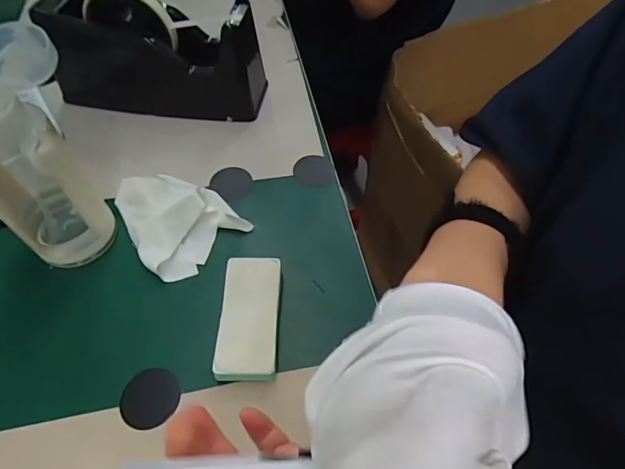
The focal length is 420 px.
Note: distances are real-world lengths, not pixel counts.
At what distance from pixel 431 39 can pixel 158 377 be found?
65.2 centimetres

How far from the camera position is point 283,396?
10.74 inches

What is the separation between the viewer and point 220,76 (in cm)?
39.8

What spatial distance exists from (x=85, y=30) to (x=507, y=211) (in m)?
0.402

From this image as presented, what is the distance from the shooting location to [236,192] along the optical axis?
0.372m

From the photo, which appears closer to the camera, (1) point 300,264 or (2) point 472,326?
(2) point 472,326

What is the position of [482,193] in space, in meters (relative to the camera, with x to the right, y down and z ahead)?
(0.116, -0.028, 0.285)

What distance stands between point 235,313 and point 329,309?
70 millimetres

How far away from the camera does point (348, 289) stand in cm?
32.0

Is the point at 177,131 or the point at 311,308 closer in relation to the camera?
the point at 311,308

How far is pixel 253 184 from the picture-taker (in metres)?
0.379

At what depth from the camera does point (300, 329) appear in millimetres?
302

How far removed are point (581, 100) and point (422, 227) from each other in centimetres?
42.3

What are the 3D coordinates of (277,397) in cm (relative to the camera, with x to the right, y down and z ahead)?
(-2.3, 10.7, 27.3)

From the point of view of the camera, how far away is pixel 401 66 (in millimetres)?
706

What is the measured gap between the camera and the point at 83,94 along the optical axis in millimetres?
456

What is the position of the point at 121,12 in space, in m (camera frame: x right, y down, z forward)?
(-0.173, -0.201, 0.378)

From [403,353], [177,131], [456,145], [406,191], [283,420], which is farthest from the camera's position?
[456,145]

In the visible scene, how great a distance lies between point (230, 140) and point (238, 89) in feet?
0.165

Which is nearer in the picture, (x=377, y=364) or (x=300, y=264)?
(x=377, y=364)

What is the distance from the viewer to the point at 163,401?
272mm

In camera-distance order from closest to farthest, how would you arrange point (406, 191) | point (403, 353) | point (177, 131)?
point (403, 353) → point (177, 131) → point (406, 191)

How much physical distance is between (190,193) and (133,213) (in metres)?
0.050
